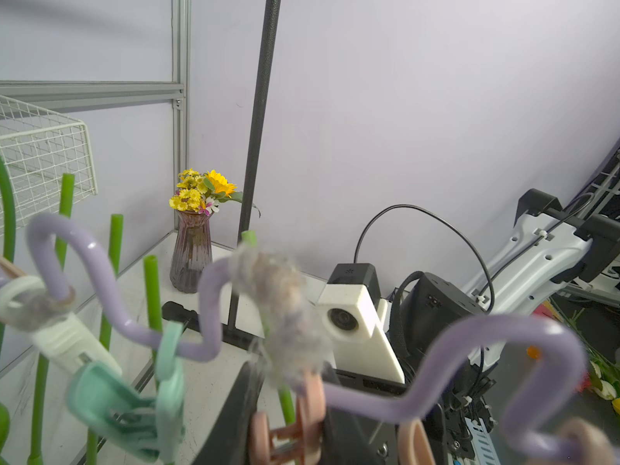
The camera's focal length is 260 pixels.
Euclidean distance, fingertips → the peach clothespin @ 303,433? about 2.4 centimeters
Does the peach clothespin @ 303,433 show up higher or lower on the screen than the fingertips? lower
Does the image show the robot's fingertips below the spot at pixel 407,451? no
